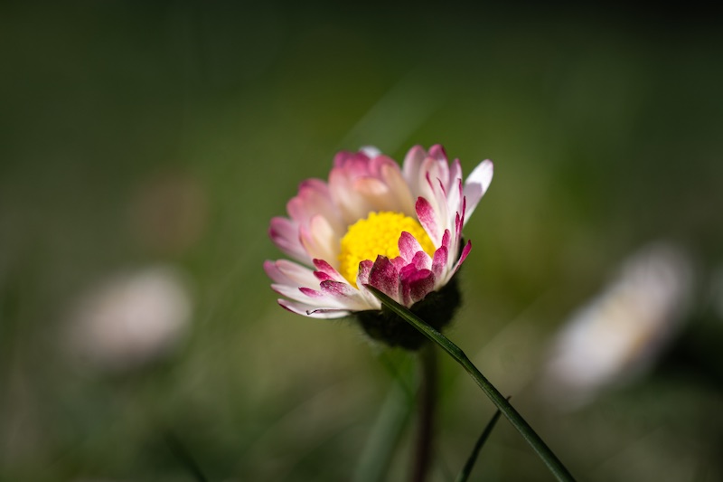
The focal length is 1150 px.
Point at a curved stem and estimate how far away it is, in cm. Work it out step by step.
Location: (425, 412)
Endpoints: (421, 481), (430, 345)
Apparent span = √((430 - 421)² + (481 - 345)²) = 136 px
Physical span ≈ 1.1 cm
Depth = focal length · physical span / apparent span = 1150 · 1.1 / 136 = 9.3 cm
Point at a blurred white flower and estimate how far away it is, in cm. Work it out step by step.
Location: (620, 326)
Endpoints: (553, 401), (687, 256)
Apparent span = √((687 - 553)² + (401 - 256)²) = 197 px
Physical span ≈ 2.1 cm
Depth = focal length · physical span / apparent span = 1150 · 2.1 / 197 = 12.3 cm
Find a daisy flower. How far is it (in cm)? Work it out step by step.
Location: (376, 236)
Endpoints: (273, 288), (492, 174)
Apparent span = √((492 - 273)² + (288 - 174)²) = 247 px
Physical span ≈ 2.0 cm
Depth = focal length · physical span / apparent span = 1150 · 2.0 / 247 = 9.3 cm
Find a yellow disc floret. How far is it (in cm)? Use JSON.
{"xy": [378, 241], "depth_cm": 9.2}
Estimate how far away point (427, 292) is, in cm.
8.6
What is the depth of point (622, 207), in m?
0.163
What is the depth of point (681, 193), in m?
0.169
